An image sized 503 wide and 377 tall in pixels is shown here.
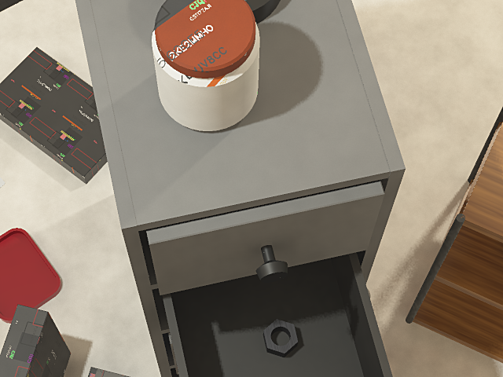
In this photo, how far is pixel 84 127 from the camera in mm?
1532

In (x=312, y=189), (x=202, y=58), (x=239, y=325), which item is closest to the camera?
(x=202, y=58)

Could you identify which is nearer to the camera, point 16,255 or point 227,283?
point 227,283

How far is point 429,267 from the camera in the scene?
4.869 feet

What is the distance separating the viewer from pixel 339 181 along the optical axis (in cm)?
86.9

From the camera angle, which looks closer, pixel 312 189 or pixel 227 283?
pixel 312 189

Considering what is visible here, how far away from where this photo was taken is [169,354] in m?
1.27

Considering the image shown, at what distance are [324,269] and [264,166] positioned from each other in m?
0.30

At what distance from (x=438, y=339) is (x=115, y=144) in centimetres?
71.0

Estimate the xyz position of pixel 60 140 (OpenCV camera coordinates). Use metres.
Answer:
(-0.268, -0.067, 1.524)

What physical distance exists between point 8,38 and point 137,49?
76.1 centimetres

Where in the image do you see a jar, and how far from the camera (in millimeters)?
[207, 61], 796 millimeters

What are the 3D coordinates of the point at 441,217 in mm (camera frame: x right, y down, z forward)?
(265, 41, 1513)

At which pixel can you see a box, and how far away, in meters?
[54, 113], 1.541 meters

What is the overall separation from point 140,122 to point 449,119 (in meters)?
0.79

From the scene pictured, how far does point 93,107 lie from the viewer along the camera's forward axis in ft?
5.07

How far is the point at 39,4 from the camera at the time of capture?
164.5 centimetres

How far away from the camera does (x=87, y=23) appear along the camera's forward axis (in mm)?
924

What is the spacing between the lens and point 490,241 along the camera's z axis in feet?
4.25
